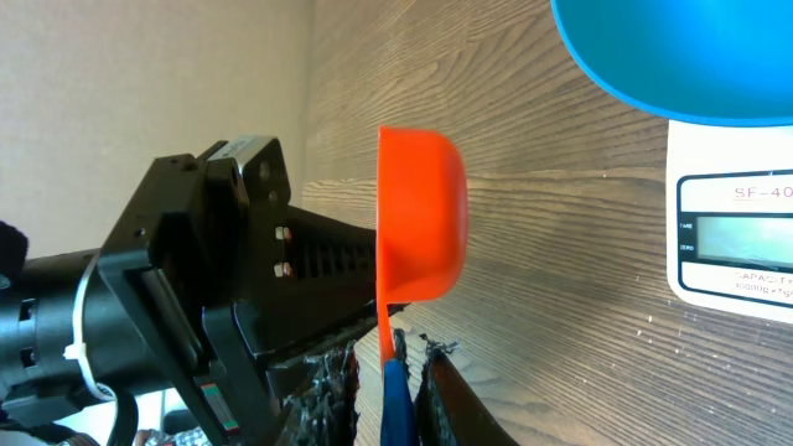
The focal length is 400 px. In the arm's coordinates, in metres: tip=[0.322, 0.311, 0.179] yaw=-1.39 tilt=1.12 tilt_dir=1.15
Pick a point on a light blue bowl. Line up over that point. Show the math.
Light blue bowl: pixel (689, 57)
Going straight down, the gripper lands at: (736, 319)
Error right in the image ≈ 0.011 m, ignoring height (the point only appears left of the landing spot because of the viewpoint)
Error up in the image ≈ 0.110 m
Image right, in the arm's axes = (cos(yaw), sin(yaw)) = (cos(-1.39), sin(-1.39)) = (0.180, -0.984)
Image up, in the arm's axes = (-sin(yaw), cos(yaw)) = (0.984, 0.180)
Move = error right × image right + error up × image up = 0.011 × (0.180, -0.984) + 0.110 × (0.984, 0.180) = (0.110, 0.009) m
New position = tip + move = (0.322, 0.311) + (0.110, 0.009) = (0.432, 0.320) m
Length of the move = √(0.110² + 0.009²) = 0.110 m
Lined up already (within 0.02 m)? 0.110 ≥ 0.02, so no
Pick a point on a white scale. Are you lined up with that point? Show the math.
White scale: pixel (727, 162)
Going straight down, the gripper lands at: (736, 319)
Error right in the image ≈ 0.010 m, ignoring height (the point only appears left of the landing spot because of the viewpoint)
Error up in the image ≈ 0.069 m
Image right, in the arm's axes = (cos(yaw), sin(yaw)) = (cos(-1.39), sin(-1.39)) = (0.180, -0.984)
Image up, in the arm's axes = (-sin(yaw), cos(yaw)) = (0.984, 0.180)
Move = error right × image right + error up × image up = 0.010 × (0.180, -0.984) + 0.069 × (0.984, 0.180) = (0.070, 0.003) m
New position = tip + move = (0.322, 0.311) + (0.070, 0.003) = (0.392, 0.314) m
Length of the move = √(0.070² + 0.003²) = 0.070 m
Lined up (within 0.02 m)? 0.070 ≥ 0.02, so no
